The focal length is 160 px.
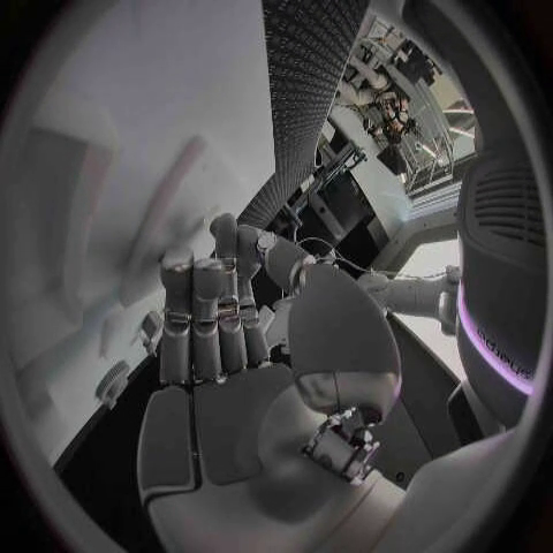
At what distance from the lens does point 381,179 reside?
215.6cm

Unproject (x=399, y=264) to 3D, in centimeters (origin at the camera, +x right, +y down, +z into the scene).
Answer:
(207.9, -14.7, 204.3)

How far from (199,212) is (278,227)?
117.6 centimetres

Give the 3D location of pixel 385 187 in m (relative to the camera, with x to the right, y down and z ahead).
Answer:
(2.041, -1.281, 2.193)

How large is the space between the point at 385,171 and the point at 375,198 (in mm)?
469

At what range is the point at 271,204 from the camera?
1.214 ft

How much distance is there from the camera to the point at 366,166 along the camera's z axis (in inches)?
84.09

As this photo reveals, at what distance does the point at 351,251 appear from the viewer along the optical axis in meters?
2.661

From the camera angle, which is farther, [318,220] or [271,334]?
[318,220]

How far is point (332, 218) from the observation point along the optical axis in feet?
3.192

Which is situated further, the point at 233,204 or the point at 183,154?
the point at 233,204

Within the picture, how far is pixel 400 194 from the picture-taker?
217.0 cm

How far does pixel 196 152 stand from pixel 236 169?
55 mm

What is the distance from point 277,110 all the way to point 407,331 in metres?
2.160

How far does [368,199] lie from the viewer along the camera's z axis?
234.7 cm

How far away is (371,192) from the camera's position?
7.499 feet

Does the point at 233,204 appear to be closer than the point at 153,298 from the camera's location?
No
